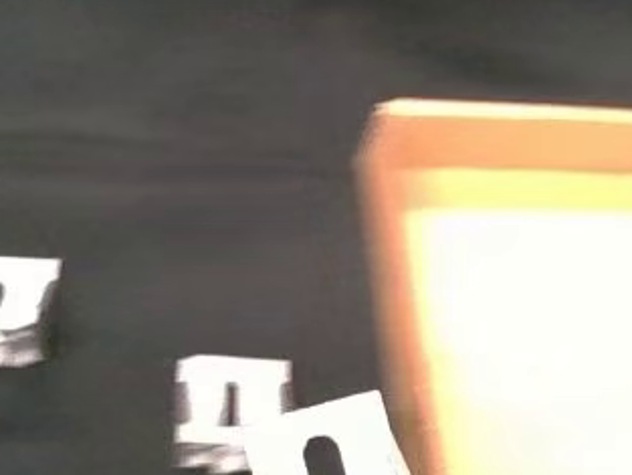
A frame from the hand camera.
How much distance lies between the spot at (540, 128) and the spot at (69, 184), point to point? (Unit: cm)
19.7 cm.
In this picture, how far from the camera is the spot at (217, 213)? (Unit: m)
0.326 m.
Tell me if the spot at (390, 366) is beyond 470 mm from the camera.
Nope.
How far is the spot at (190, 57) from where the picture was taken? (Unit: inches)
14.1 in.
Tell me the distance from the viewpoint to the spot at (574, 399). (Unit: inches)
12.7 in.
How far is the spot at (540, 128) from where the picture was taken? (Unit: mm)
343 mm.
